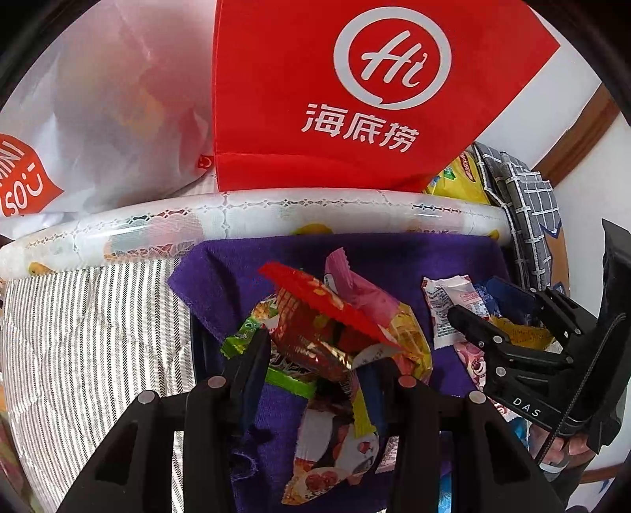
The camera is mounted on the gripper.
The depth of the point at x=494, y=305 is 21.4 cm.
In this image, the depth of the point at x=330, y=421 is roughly 10.3 cm.
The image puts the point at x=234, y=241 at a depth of 15.5 cm.
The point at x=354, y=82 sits 12.1 cm from the camera.
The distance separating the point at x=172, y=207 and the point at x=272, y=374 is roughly 12.7 cm.
